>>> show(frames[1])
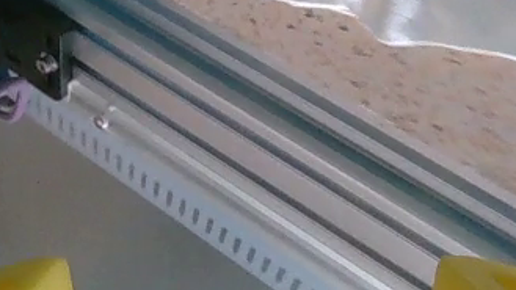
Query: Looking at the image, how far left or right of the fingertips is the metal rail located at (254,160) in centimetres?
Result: right: 0.5 cm
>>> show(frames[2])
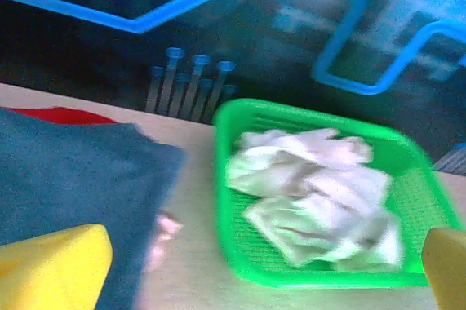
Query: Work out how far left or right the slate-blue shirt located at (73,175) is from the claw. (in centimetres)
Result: left: 16.4 cm
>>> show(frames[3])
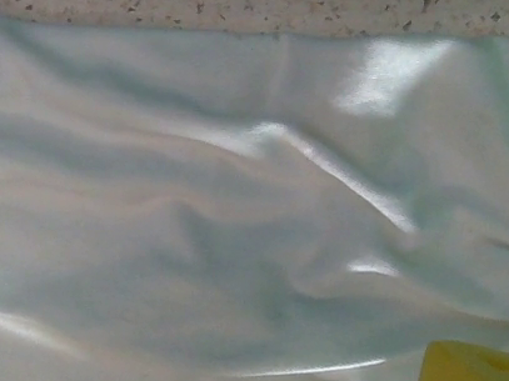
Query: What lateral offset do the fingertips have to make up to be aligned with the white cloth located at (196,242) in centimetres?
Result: left: 0.2 cm
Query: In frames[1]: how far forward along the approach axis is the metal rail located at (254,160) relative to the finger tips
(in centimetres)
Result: 21.4 cm
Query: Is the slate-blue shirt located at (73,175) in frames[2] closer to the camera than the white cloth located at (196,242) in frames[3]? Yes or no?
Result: no
